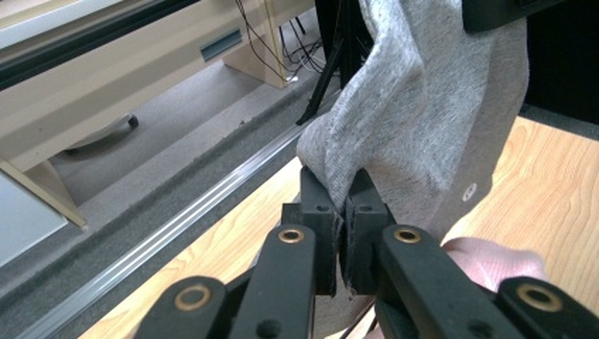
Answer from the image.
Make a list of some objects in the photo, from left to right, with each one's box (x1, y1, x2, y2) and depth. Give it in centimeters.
1. beige desk: [0, 0, 314, 226], 99.9 cm
2. beige desk: [83, 119, 599, 338], 38.0 cm
3. black tripod: [297, 0, 373, 126], 136.8 cm
4. pink cloth: [366, 237, 548, 339], 16.2 cm

